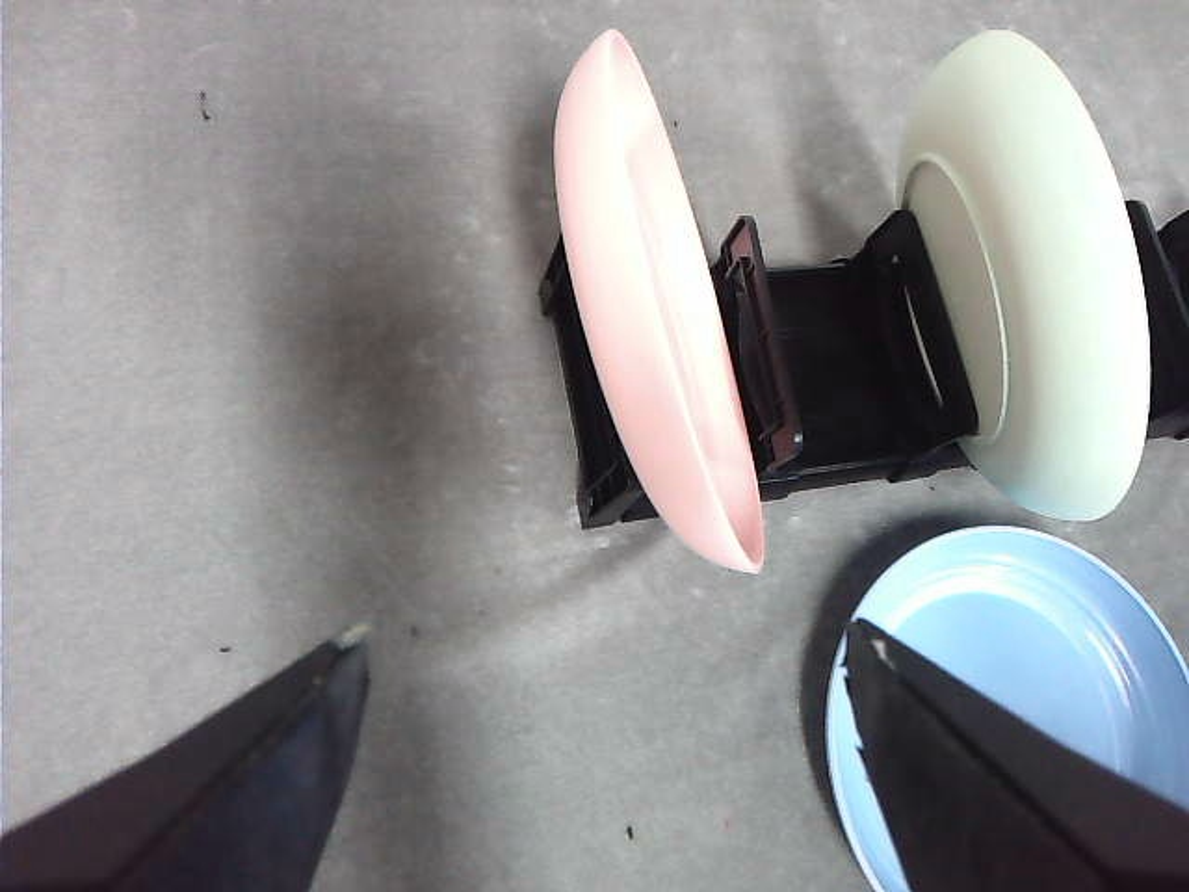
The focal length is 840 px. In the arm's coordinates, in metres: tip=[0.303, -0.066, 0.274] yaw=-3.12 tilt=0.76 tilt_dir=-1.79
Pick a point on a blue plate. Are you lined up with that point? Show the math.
Blue plate: at (1024, 688)
Going straight down, the gripper lands at: (483, 736)
Offset right in the picture ≈ 0.260 m
Offset up in the picture ≈ 0.022 m
Picture right, in the arm's axes = (cos(yaw), sin(yaw)) = (cos(-3.12), sin(-3.12)) = (-1.000, -0.022)
Picture up, in the arm's axes = (-sin(yaw), cos(yaw)) = (0.022, -1.000)
Move = offset right · picture right + offset up · picture up = 0.260 · (-1.000, -0.022) + 0.022 · (0.022, -1.000) = (-0.260, -0.028) m
Goal = tip + move = (0.303, -0.066) + (-0.260, -0.028) = (0.043, -0.094) m
Distance to move = √((-0.260)² + (-0.028)²) = 0.262 m
Lined up (within 0.02 m)? 0.262 ≥ 0.02, so no
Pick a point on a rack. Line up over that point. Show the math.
Rack: at (838, 370)
Going straight down, the gripper lands at: (483, 736)
Offset right in the picture ≈ 0.168 m
Offset up in the picture ≈ 0.172 m
Picture right, in the arm's axes = (cos(yaw), sin(yaw)) = (cos(-3.12), sin(-3.12)) = (-1.000, -0.022)
Picture up, in the arm's axes = (-sin(yaw), cos(yaw)) = (0.022, -1.000)
Move = offset right · picture right + offset up · picture up = 0.168 · (-1.000, -0.022) + 0.172 · (0.022, -1.000) = (-0.164, -0.176) m
Goal = tip + move = (0.303, -0.066) + (-0.164, -0.176) = (0.139, -0.242) m
Distance to move = √((-0.164)² + (-0.176)²) = 0.241 m
Lined up to begin with (within 0.02 m)? 0.241 ≥ 0.02, so no
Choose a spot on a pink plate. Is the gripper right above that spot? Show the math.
Pink plate: at (660, 300)
Going straight down, the gripper lands at: (483, 736)
Offset right in the picture ≈ 0.030 m
Offset up in the picture ≈ 0.106 m
Picture right, in the arm's axes = (cos(yaw), sin(yaw)) = (cos(-3.12), sin(-3.12)) = (-1.000, -0.022)
Picture up, in the arm's axes = (-sin(yaw), cos(yaw)) = (0.022, -1.000)
Move = offset right · picture right + offset up · picture up = 0.030 · (-1.000, -0.022) + 0.106 · (0.022, -1.000) = (-0.028, -0.107) m
Goal = tip + move = (0.303, -0.066) + (-0.028, -0.107) = (0.275, -0.173) m
Distance to move = √((-0.028)² + (-0.107)²) = 0.111 m
Lined up (within 0.02 m)? 0.111 ≥ 0.02, so no
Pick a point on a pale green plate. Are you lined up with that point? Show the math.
Pale green plate: at (1041, 259)
Going straight down, the gripper lands at: (483, 736)
Offset right in the picture ≈ 0.151 m
Offset up in the picture ≈ 0.131 m
Picture right, in the arm's axes = (cos(yaw), sin(yaw)) = (cos(-3.12), sin(-3.12)) = (-1.000, -0.022)
Picture up, in the arm's axes = (-sin(yaw), cos(yaw)) = (0.022, -1.000)
Move = offset right · picture right + offset up · picture up = 0.151 · (-1.000, -0.022) + 0.131 · (0.022, -1.000) = (-0.148, -0.134) m
Goal = tip + move = (0.303, -0.066) + (-0.148, -0.134) = (0.155, -0.200) m
Distance to move = √((-0.148)² + (-0.134)²) = 0.200 m
Lined up (within 0.02 m)? 0.200 ≥ 0.02, so no
